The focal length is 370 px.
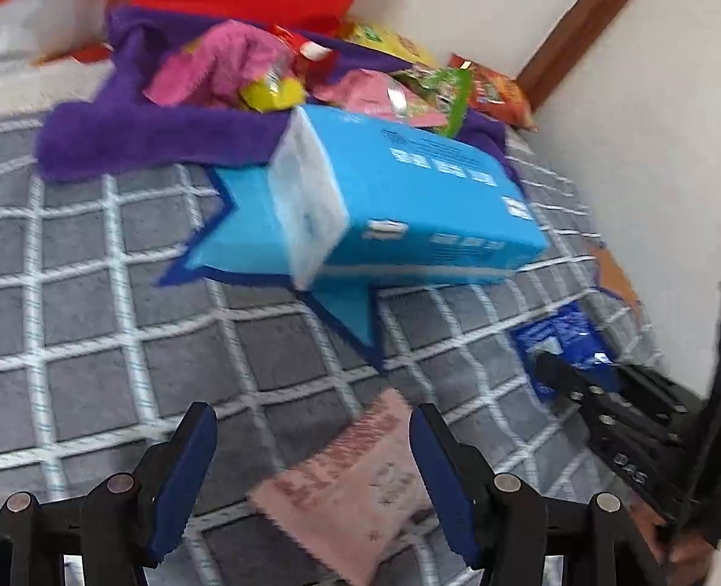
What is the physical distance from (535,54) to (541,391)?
69.5cm

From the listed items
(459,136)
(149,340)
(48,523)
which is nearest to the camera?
(48,523)

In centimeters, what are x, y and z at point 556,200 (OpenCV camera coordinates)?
(27.3, -12.8, 45.3)

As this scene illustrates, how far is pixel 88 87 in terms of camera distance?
19.5 cm

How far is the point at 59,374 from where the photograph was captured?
104 millimetres

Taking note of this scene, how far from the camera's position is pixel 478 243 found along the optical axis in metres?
0.190

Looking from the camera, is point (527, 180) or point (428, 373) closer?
point (428, 373)

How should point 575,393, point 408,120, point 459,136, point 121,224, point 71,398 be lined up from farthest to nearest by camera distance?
point 459,136 → point 408,120 → point 575,393 → point 121,224 → point 71,398

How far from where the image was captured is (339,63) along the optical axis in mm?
345

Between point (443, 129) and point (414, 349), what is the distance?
0.199 meters

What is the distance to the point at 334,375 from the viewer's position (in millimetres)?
162

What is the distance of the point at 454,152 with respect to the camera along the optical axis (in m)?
0.213

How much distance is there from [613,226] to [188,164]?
67.9cm

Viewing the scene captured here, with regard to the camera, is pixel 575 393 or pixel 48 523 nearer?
pixel 48 523

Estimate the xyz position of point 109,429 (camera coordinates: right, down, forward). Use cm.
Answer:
(-8.9, 4.8, 10.4)

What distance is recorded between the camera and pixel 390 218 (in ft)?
0.500

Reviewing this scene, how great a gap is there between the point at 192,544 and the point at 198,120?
0.635ft

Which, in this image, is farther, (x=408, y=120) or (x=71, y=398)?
(x=408, y=120)

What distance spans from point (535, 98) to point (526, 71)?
6.0 centimetres

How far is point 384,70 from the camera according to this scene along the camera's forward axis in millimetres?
372

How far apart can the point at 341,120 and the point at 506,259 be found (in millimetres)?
127

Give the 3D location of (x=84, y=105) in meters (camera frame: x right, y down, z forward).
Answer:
(-0.142, -0.104, 0.139)

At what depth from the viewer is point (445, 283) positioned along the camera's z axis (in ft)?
0.746
